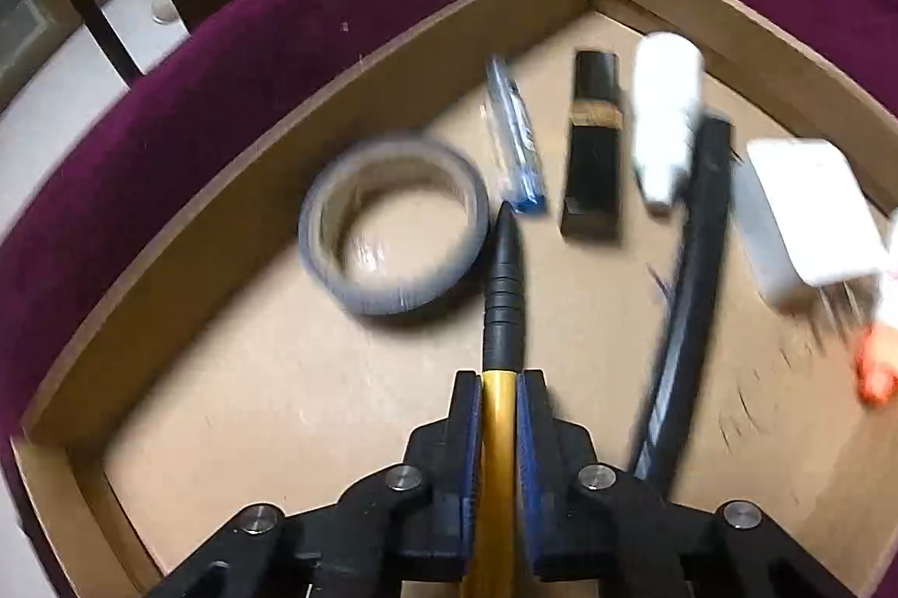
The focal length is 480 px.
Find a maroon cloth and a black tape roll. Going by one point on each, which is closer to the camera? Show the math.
Maroon cloth: pixel (171, 124), depth ≈ 17.2 cm
Black tape roll: pixel (372, 168), depth ≈ 14.5 cm
Compare the depths: 14.5 < 17.2
Closer: black tape roll
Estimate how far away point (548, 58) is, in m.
0.18
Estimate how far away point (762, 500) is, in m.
0.11
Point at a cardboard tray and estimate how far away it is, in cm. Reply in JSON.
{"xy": [213, 388], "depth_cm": 12.9}
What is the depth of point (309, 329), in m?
0.14
